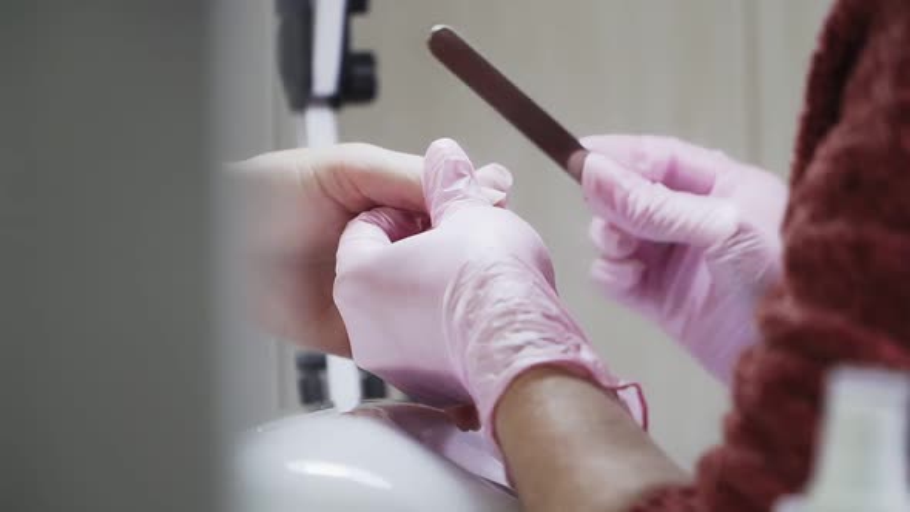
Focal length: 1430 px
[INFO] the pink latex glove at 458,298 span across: 9 cm
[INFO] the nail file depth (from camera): 65 cm
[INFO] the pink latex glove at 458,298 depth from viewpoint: 59 cm
